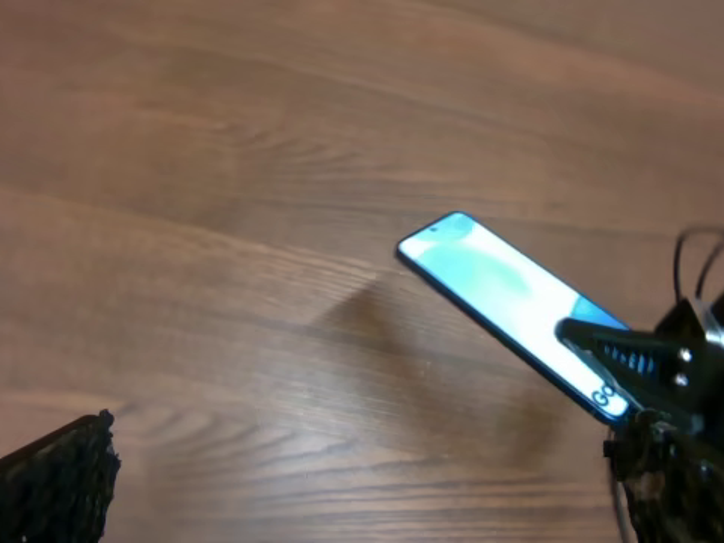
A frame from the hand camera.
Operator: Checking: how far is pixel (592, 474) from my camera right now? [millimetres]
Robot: 443
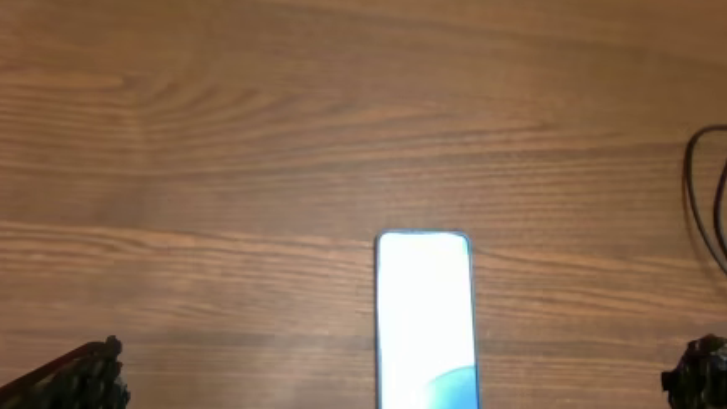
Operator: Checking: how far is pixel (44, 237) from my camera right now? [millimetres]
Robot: 389
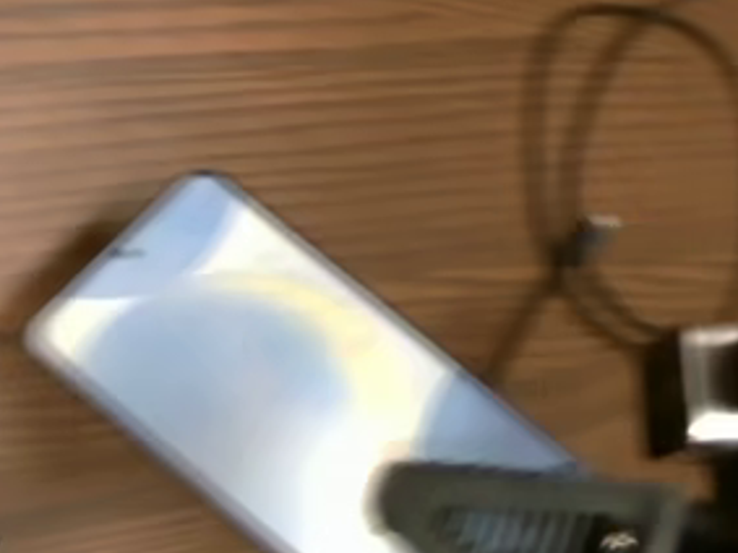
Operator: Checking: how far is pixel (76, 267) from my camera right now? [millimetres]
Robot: 306
